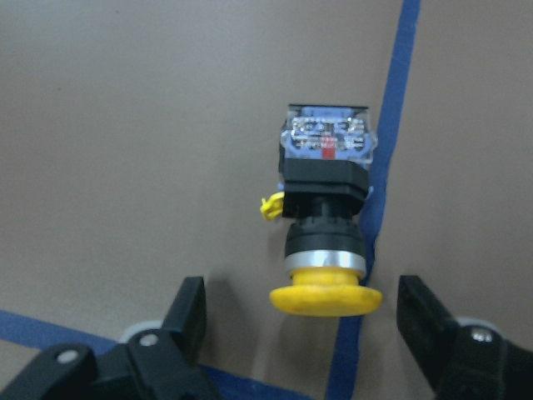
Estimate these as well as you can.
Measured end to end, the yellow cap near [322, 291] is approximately 0.037 m.
